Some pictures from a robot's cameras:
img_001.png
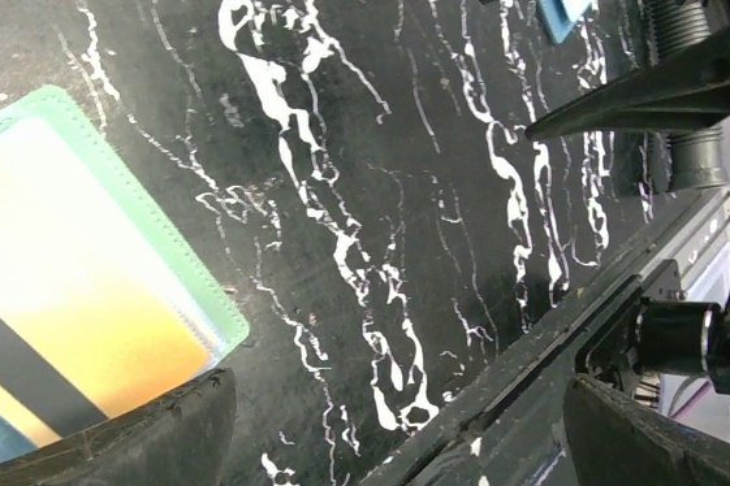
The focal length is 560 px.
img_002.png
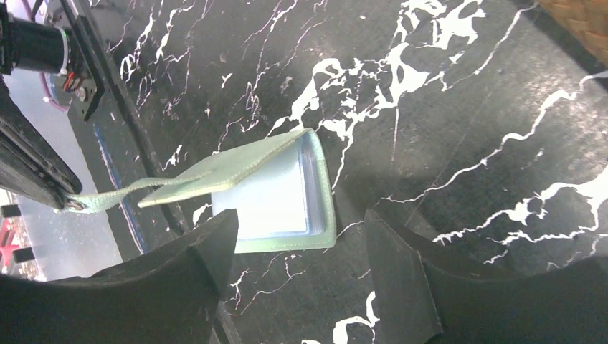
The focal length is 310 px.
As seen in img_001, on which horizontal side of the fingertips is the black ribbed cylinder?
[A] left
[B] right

B

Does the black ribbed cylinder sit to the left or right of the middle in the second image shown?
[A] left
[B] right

A

